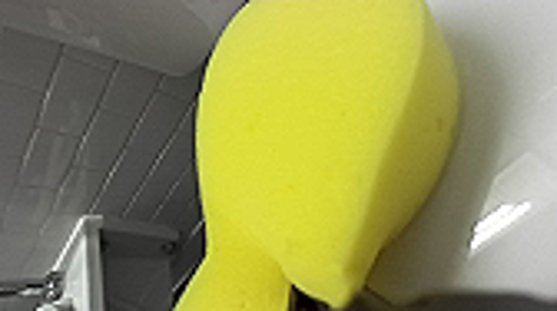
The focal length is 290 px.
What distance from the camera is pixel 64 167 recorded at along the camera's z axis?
0.588m

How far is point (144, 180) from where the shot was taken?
2.264 ft

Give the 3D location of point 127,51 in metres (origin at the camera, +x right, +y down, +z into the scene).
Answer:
(-0.167, -0.125, 0.337)

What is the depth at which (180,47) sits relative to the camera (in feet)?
1.127

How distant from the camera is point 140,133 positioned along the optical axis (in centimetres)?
60.1

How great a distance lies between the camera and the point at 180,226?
2.853 feet

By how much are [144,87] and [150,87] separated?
0.038 ft

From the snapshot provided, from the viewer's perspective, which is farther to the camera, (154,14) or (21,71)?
(21,71)

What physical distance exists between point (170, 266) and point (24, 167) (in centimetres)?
52.3

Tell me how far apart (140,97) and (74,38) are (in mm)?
240

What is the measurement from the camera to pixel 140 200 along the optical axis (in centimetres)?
73.2

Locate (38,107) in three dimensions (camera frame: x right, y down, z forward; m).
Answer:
(-0.394, -0.086, 0.487)

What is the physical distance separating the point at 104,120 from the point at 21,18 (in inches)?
11.36

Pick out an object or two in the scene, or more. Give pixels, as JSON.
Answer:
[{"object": "rounded yellow mass", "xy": [323, 150]}]

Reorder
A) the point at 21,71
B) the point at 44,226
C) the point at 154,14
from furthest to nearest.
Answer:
the point at 44,226 > the point at 21,71 > the point at 154,14

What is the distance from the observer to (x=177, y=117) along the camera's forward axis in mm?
605

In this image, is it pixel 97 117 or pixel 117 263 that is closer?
pixel 97 117

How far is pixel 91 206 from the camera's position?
687 millimetres
